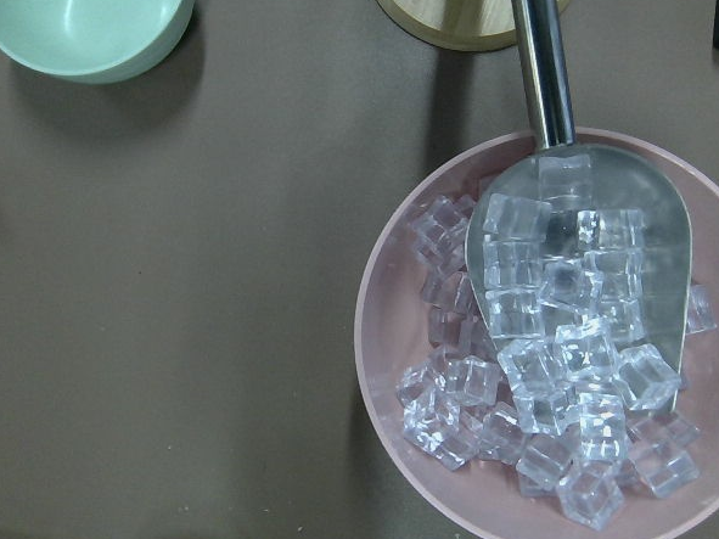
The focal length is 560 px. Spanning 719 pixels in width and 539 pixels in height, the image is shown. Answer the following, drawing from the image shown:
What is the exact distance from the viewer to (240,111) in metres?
0.378

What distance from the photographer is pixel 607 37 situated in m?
0.366

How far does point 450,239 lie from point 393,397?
91 millimetres

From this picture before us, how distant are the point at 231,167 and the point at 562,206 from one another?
0.214 m

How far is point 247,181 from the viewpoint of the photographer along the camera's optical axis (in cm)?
37.4

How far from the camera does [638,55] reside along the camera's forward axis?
364mm

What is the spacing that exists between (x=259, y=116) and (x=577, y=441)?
0.274 m

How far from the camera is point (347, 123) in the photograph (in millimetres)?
373

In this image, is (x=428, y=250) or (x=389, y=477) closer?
(x=428, y=250)

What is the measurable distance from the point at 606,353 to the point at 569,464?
5.7 centimetres

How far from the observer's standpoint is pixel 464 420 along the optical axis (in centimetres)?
30.0

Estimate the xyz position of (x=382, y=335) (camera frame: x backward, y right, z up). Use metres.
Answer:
(-0.300, 0.012, -0.035)

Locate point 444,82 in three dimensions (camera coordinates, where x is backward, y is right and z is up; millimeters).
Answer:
(-371, 56, 124)

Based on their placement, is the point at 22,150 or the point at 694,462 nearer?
the point at 694,462

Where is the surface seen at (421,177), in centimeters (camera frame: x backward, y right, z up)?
(-36.7, 4.1, 6.1)

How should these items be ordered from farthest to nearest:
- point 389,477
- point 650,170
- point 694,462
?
point 389,477, point 694,462, point 650,170

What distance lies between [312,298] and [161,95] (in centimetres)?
17.3

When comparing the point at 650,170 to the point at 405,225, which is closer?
the point at 650,170

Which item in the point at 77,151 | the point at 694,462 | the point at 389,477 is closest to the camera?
the point at 694,462

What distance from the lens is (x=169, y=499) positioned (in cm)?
36.3

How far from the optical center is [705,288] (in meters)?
0.299

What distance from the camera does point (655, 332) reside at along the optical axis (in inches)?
10.61

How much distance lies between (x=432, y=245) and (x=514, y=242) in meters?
0.049
